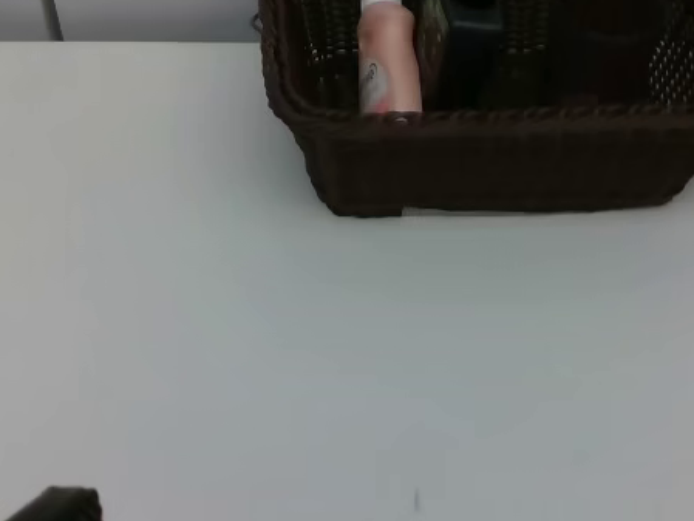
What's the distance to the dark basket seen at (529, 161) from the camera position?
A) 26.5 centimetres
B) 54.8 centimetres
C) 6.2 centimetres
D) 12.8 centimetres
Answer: B
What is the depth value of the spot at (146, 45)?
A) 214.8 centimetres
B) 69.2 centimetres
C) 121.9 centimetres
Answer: B
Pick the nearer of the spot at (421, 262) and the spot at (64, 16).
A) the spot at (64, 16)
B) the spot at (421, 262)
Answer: B
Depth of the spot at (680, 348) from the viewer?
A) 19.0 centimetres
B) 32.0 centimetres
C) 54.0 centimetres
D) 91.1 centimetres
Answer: C
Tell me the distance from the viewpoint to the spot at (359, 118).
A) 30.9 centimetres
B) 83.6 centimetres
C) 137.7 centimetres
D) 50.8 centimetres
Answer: D
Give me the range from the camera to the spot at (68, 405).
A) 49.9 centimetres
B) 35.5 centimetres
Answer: A
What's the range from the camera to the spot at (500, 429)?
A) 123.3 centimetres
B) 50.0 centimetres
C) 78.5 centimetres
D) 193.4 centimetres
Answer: B
